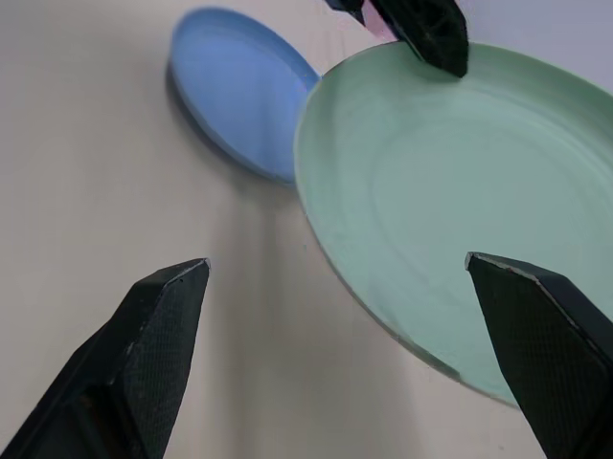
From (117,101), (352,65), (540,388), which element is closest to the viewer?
(540,388)

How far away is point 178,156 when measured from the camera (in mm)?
285

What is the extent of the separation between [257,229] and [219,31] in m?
0.209

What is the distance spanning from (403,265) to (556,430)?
94mm

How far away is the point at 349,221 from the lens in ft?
0.519

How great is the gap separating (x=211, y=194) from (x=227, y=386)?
0.454 ft

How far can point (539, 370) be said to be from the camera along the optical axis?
7.2 cm

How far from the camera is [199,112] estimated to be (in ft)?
0.998

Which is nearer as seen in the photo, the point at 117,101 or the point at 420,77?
the point at 420,77

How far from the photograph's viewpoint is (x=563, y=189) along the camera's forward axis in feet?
0.660

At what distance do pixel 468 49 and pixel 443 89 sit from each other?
0.091 ft

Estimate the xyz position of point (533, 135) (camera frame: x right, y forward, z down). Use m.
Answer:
(0.133, 0.216, -0.054)

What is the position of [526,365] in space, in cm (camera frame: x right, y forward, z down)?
(4.6, 7.7, 2.8)

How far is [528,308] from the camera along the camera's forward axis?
7.6 centimetres

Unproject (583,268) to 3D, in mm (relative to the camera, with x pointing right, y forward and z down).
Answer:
(133, 177, 18)

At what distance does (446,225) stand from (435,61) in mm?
90

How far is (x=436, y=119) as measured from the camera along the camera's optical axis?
0.683 ft

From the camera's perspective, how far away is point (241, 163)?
31.9cm

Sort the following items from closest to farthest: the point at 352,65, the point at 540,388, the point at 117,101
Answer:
1. the point at 540,388
2. the point at 352,65
3. the point at 117,101

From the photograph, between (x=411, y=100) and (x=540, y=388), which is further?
(x=411, y=100)

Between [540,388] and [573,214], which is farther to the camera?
[573,214]

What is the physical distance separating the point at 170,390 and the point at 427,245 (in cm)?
12.9

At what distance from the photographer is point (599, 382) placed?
6.1cm
